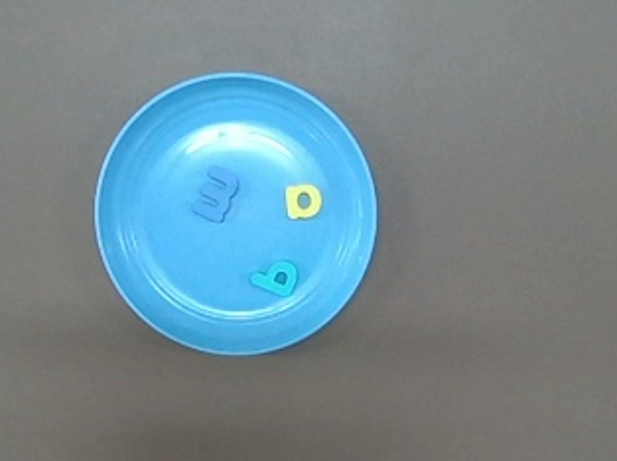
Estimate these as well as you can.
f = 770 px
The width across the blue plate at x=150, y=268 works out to 8 inches.
